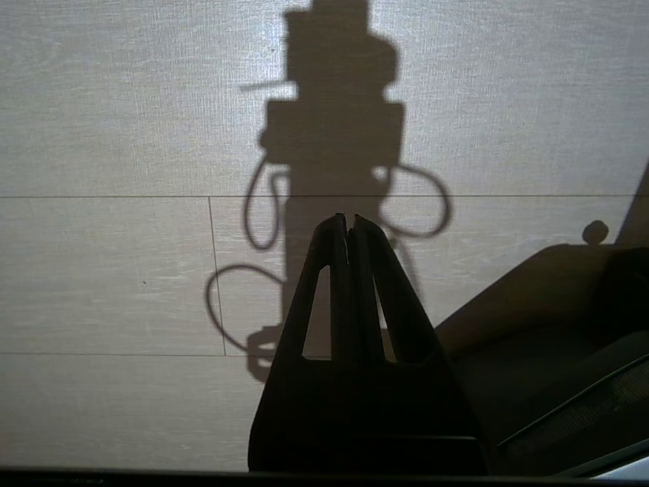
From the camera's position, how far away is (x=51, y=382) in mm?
532

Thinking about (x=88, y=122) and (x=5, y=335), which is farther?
(x=5, y=335)

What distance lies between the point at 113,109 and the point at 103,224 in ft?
0.393

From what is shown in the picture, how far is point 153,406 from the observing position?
54.7 centimetres

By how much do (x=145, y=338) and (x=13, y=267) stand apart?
0.162 m

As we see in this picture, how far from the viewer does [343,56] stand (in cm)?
39.3

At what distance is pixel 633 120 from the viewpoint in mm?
421

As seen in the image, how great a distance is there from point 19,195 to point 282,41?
1.008 feet

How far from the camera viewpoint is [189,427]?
0.560 meters

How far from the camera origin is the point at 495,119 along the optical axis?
1.372 feet

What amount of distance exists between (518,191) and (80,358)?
1.736ft

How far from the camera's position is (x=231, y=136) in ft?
1.373

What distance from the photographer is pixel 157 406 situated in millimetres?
547

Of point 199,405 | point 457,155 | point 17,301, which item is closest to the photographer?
point 457,155

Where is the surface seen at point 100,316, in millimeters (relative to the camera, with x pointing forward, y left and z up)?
(494, 258, -84)

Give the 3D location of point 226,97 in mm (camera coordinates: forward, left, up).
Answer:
(405, 91, 135)

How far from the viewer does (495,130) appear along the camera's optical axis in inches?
16.62

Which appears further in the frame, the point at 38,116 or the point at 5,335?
the point at 5,335

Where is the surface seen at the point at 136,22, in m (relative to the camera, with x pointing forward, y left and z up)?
(0.379, 0.165, 0.193)

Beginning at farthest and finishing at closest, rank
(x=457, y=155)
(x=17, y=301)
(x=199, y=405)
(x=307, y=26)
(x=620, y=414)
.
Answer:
(x=199, y=405) > (x=17, y=301) > (x=457, y=155) > (x=307, y=26) > (x=620, y=414)

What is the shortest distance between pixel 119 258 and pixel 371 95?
0.311m

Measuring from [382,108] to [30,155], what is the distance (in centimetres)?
34.7
